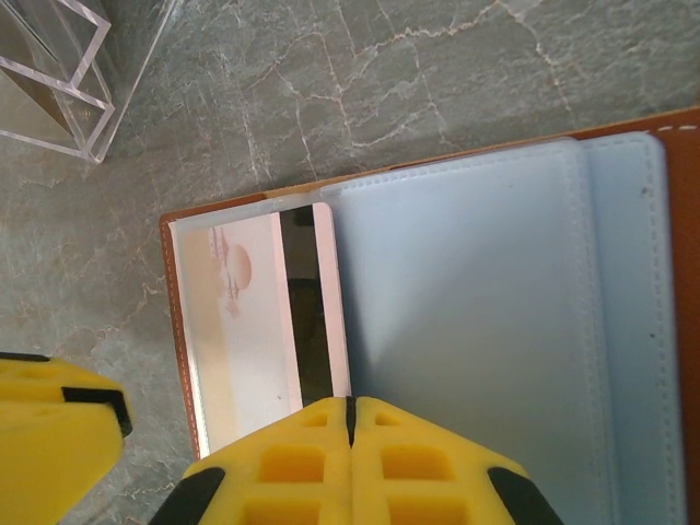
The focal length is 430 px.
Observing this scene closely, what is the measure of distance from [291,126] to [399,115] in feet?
0.11

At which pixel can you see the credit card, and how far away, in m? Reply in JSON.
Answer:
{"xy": [246, 329], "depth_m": 0.128}

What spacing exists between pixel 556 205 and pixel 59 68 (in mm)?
159

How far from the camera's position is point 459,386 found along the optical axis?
0.09 metres

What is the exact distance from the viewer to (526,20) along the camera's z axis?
0.08m

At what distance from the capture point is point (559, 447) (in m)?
0.08

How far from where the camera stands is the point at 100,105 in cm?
16.1

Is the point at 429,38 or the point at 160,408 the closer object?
the point at 429,38

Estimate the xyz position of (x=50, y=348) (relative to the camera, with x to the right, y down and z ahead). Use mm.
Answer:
(-190, 56, 265)

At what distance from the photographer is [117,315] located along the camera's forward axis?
199 mm

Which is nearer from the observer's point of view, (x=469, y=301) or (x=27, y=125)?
(x=469, y=301)

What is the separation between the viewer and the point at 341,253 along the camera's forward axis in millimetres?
105

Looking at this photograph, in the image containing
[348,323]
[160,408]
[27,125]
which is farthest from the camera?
[160,408]

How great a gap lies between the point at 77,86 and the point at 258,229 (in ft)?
0.31

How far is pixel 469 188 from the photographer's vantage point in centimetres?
8.4

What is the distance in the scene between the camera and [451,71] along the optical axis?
0.285 ft

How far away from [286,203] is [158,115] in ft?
0.25

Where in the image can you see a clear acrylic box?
(55, 77)

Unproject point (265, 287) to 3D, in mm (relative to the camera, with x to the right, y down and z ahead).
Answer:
(-25, 8, 120)
